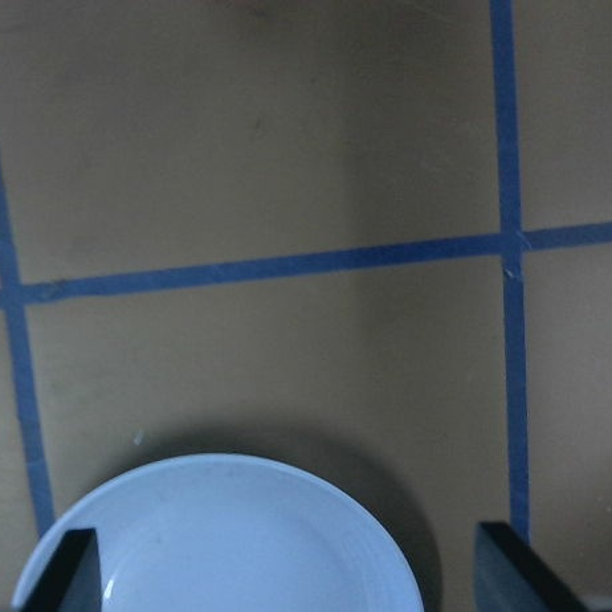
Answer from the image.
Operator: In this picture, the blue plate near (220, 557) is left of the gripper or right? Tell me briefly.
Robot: Hmm, left.
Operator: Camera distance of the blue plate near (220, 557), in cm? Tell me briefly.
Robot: Roughly 31.0 centimetres.
